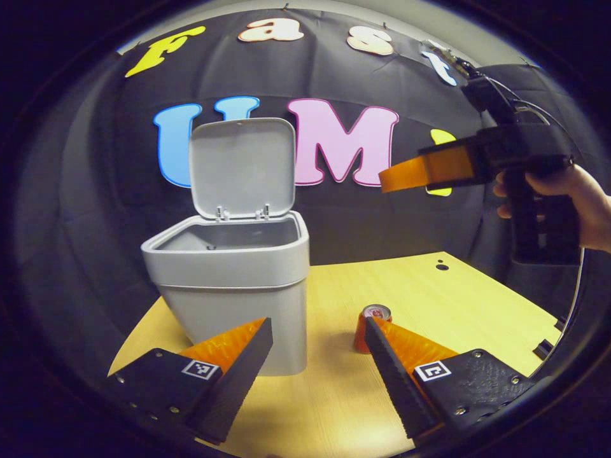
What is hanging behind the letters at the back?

It's a dark cloth backdrop.

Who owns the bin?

I can't tell from the photo who owns it.

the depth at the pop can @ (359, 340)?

325 millimetres

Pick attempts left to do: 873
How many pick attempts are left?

873 pick attempts

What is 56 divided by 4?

14

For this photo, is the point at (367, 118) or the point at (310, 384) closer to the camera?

the point at (310, 384)

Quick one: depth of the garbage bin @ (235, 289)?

194 millimetres

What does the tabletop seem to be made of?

Light wood, or a wood-look surface

